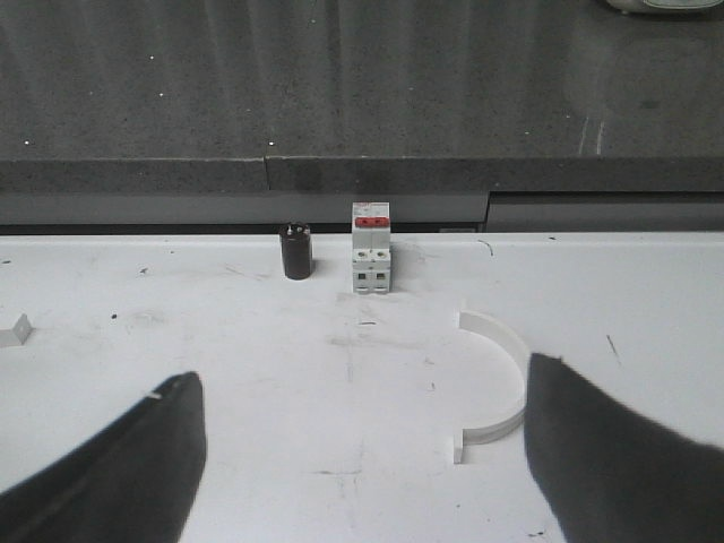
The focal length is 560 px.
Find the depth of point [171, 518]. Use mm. around 97 millimetres
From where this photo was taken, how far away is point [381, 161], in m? around 0.541 metres
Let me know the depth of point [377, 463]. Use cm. around 39.9 centimetres
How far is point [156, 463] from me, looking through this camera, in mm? around 91 millimetres
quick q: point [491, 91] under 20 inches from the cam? no
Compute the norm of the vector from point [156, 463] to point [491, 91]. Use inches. around 24.9 inches
